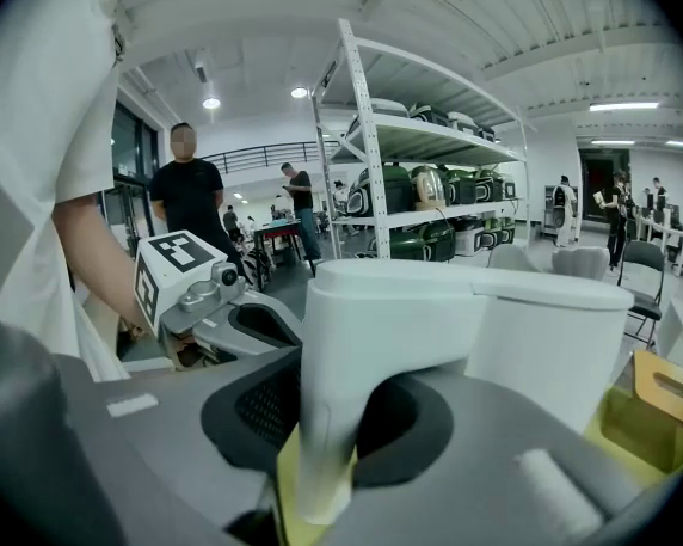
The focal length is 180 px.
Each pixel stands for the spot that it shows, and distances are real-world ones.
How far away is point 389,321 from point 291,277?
8.190 feet

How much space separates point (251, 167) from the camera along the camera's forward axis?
534.5 cm

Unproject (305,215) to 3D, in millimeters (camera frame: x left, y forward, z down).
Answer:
(580, 2755, -914)

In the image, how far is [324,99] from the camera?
890 mm

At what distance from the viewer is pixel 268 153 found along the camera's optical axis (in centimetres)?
536.8

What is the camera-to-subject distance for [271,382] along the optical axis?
0.241 feet

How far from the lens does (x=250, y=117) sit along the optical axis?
14.635ft

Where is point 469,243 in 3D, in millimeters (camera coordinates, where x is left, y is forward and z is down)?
(-938, 1160, -205)

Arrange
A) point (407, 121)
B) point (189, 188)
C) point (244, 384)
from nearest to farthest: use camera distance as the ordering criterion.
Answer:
point (244, 384) → point (407, 121) → point (189, 188)

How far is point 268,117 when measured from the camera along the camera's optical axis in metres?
4.698

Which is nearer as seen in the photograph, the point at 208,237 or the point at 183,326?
the point at 183,326

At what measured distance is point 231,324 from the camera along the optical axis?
0.141 m

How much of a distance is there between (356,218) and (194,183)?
1.166 meters

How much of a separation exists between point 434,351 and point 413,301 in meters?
0.025

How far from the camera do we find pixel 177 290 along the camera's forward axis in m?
0.123

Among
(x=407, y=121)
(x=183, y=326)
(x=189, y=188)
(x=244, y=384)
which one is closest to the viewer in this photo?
(x=244, y=384)

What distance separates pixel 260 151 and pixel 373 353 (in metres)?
7.278

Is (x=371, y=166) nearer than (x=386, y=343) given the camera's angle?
No

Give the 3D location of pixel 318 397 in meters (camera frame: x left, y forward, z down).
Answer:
(0.009, 0.067, 0.052)

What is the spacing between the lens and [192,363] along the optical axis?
141 mm

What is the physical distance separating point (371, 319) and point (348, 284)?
1.5 cm

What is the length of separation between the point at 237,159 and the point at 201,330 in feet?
23.641

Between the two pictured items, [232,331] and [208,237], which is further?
[208,237]
